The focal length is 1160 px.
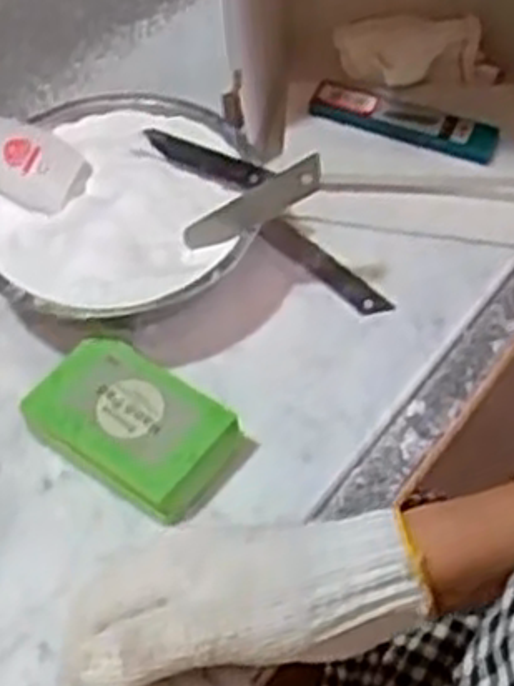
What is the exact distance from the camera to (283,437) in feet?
1.956

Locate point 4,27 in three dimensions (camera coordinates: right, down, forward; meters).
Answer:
(-0.180, -0.225, 0.829)

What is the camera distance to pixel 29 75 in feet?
2.647

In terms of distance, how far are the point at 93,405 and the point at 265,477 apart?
9.3 cm

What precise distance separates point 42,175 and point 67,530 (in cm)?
20.3

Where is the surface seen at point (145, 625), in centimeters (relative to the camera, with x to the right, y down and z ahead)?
(-4.3, 11.0, 45.9)

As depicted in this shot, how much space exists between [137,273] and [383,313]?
0.137 m

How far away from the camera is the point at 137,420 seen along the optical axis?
22.62 inches

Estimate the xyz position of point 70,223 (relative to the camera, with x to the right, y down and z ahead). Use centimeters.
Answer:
(-10.3, -6.6, 64.3)

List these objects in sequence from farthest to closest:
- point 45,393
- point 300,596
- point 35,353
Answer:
1. point 35,353
2. point 45,393
3. point 300,596

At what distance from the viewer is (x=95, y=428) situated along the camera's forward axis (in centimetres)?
56.9

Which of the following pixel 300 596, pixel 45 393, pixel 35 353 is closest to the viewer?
pixel 300 596

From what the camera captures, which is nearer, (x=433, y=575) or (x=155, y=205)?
(x=433, y=575)

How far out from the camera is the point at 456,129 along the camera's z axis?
690 millimetres

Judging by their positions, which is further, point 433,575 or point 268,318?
point 268,318

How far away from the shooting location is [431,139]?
68.8cm

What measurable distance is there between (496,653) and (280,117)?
1.441ft

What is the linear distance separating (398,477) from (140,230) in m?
0.192

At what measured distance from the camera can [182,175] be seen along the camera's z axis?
65.3 centimetres

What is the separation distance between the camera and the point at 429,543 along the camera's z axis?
45.9cm

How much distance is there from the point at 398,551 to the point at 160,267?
235 millimetres

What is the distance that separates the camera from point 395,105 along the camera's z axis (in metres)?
0.703

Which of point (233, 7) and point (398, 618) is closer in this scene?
point (398, 618)
